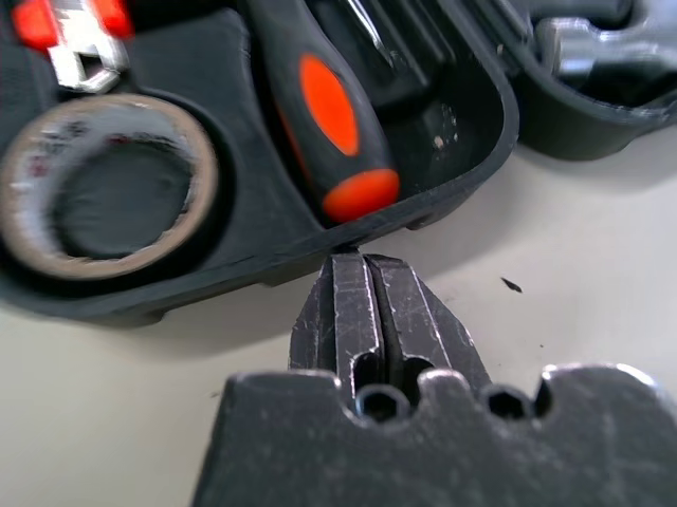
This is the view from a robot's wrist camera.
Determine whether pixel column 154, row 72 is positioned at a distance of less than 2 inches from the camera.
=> no
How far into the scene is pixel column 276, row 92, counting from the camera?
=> 4.9 inches
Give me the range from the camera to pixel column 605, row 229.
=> 5.1 inches
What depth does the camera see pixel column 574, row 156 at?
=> 5.4 inches
